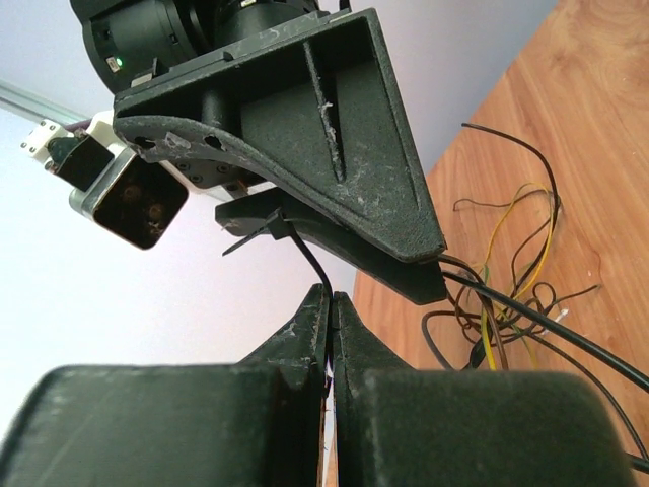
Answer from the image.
The surface at (x=477, y=241) and the surface at (x=174, y=356): distance? Answer in cm. No need to be exact. Say it as you would aloud. forty-six centimetres
Pick the nearer of the surface at (x=601, y=306) and the surface at (x=485, y=205). the surface at (x=601, y=306)
Tell me how far into the scene the surface at (x=477, y=241) sits, measured from the camera. Answer in cm. No need to be exact. Say it as you would aloud. forty-two centimetres
Depth check: which is nearer the camera, the surface at (x=434, y=110) or the surface at (x=338, y=259)? the surface at (x=434, y=110)
The surface at (x=500, y=178) and the surface at (x=174, y=356): which one is nearer to the camera? the surface at (x=500, y=178)
